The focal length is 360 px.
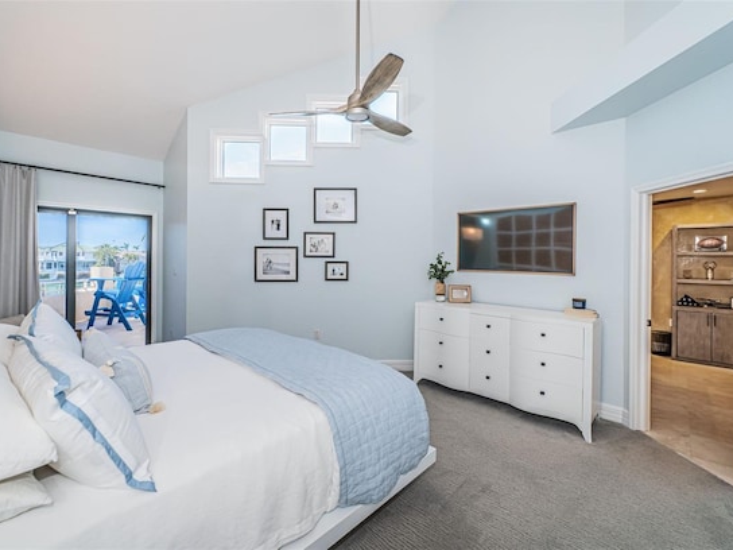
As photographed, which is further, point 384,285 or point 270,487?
point 384,285

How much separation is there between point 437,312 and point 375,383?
1.93 m

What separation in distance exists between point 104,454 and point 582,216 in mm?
3550

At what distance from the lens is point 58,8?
257 cm

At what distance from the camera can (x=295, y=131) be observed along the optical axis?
4.24 meters

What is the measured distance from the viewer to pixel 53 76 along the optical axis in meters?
3.14

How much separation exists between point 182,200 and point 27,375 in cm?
346

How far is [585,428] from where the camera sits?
2.64m

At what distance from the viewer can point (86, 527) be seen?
91 centimetres

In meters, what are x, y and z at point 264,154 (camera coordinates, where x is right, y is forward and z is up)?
(-1.18, 4.13, 1.40)

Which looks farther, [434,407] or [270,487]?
[434,407]

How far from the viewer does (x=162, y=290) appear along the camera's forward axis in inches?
187

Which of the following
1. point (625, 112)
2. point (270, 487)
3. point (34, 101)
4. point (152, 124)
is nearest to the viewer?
point (270, 487)

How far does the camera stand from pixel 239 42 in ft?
11.4

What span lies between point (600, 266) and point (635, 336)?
612 millimetres

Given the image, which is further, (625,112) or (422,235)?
(422,235)

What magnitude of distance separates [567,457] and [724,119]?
2312 millimetres

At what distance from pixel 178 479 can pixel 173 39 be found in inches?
144

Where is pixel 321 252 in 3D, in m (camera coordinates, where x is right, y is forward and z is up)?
(-0.53, 4.20, 0.26)

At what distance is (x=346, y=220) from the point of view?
4199mm

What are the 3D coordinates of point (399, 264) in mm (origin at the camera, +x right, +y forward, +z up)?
(390, 4258, 120)

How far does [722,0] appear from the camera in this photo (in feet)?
6.07

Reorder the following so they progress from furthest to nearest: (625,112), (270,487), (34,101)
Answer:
(34,101), (625,112), (270,487)
